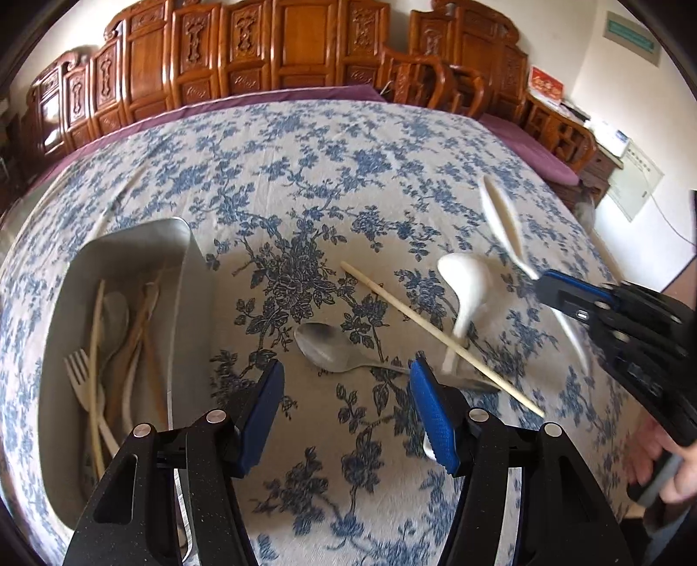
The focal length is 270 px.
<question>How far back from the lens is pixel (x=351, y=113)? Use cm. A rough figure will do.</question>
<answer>Looks like 40 cm.</answer>
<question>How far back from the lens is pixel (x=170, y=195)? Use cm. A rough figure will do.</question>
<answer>Looks like 24 cm.</answer>
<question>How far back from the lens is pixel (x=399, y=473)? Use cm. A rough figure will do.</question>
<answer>Looks like 13 cm.</answer>
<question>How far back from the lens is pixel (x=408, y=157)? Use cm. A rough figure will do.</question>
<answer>Looks like 32 cm.</answer>
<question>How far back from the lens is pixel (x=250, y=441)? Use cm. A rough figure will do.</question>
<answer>Looks like 7 cm.</answer>
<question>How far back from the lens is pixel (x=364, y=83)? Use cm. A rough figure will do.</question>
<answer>Looks like 88 cm.</answer>
